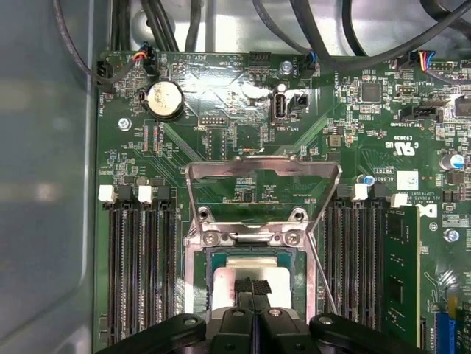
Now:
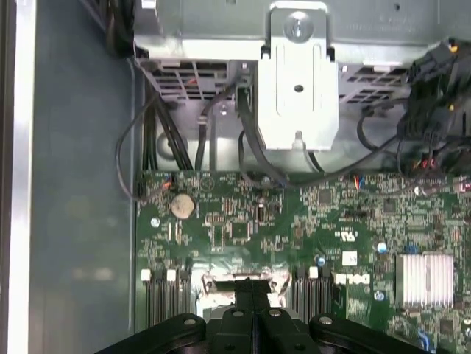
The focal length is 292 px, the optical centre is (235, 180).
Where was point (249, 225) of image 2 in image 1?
[262, 130]
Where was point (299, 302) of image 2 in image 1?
[337, 241]
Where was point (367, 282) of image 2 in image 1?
[433, 215]
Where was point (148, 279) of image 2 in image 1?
[110, 200]
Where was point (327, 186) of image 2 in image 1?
[373, 77]
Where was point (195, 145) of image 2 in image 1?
[185, 27]
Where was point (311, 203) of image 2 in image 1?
[351, 99]
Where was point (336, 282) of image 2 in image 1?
[396, 205]
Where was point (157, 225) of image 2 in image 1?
[127, 128]
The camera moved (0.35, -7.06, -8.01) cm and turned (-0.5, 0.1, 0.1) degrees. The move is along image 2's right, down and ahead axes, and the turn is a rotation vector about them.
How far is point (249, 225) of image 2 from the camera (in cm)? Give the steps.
Match in image 1: (262, 130)
Lens distortion: small
Corrected for the turn = (262, 130) rotated by (0.5, -0.1, -0.1) degrees = (261, 127)
Shift in y = 127 - 225 = -98 px
Pixels from centre = 127 - 180 = -53 px
Depth = (focal length * move down - pixels from centre * move ahead) / shift = (292 * (-7.06) - (-53) * (-8.01)) / (-98) = (-2061.52 - 424.53) / (-98) = -2486.05 / (-98) = 25.4 cm
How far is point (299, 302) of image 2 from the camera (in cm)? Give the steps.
Match in image 1: (337, 241)
Lens distortion: small
Corrected for the turn = (337, 241) rotated by (0.5, -0.1, -0.1) degrees = (336, 238)
Shift in y = 238 - 302 = -64 px
Pixels from centre = 238 - 180 = 58 px
Depth = (focal length * move down - pixels from centre * move ahead) / shift = (292 * (-7.06) - 58 * (-8.01)) / (-64) = (-2061.52 - (-464.58)) / (-64) = -1596.94 / (-64) = 25.0 cm
